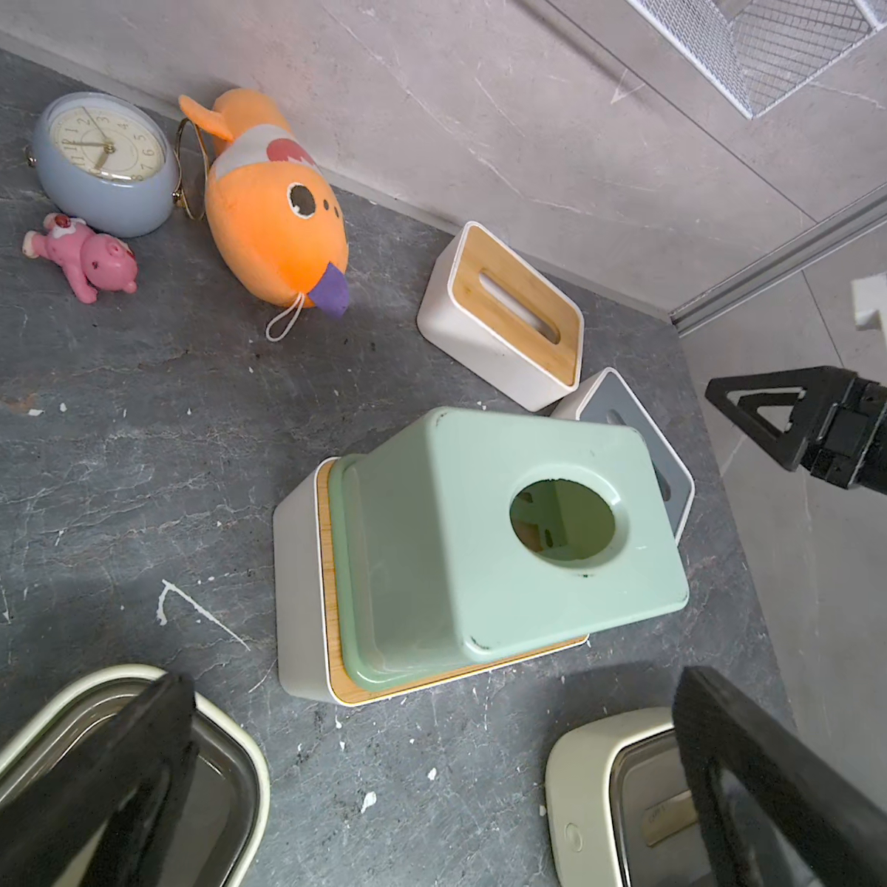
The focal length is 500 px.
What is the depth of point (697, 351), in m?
0.88
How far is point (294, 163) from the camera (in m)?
0.36
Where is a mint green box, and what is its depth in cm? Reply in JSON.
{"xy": [507, 546], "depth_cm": 22.7}
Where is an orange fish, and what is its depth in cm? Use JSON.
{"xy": [270, 201], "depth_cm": 34.5}
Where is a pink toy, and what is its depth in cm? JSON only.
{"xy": [92, 256], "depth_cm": 33.2}
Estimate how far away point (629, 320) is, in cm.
78.0
